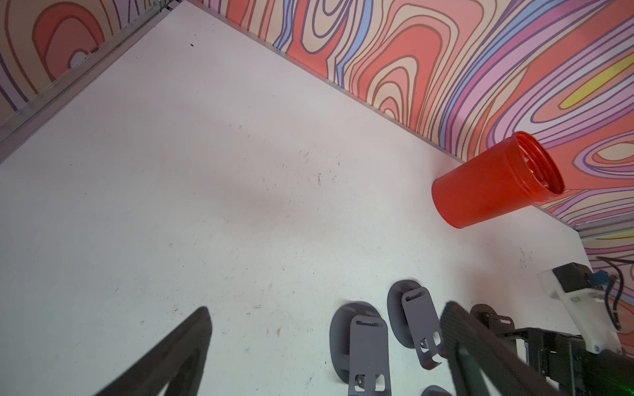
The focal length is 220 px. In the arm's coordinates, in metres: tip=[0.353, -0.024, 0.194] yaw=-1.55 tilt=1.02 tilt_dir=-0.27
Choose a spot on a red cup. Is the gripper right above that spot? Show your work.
Red cup: at (494, 185)
Going straight down, the gripper lands at: (248, 320)
Offset right in the image ≈ 0.337 m
Offset up in the image ≈ 0.176 m
Image right, in the arm's axes = (cos(yaw), sin(yaw)) = (cos(-1.55), sin(-1.55)) = (0.021, -1.000)
Image up, in the arm's axes = (-sin(yaw), cos(yaw)) = (1.000, 0.021)
Move = offset right · image right + offset up · image up = 0.337 · (0.021, -1.000) + 0.176 · (1.000, 0.021) = (0.183, -0.333) m
New position = tip + move = (0.353, -0.024) + (0.183, -0.333) = (0.536, -0.357) m
Length of the move = √(0.183² + (-0.333)²) = 0.380 m
Lined up (within 0.02 m)? 0.380 ≥ 0.02, so no
